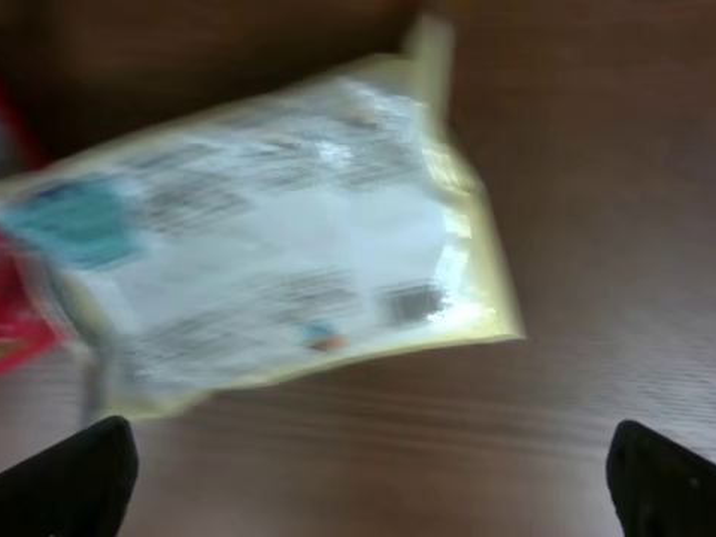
which nearer point 661,108 vs point 543,449 = point 661,108
which nearer point 521,132 vs point 410,490 = point 521,132
which nearer point 421,45 vs point 364,93 = point 364,93
point 564,369 camera depth (centimetres) = 22.6
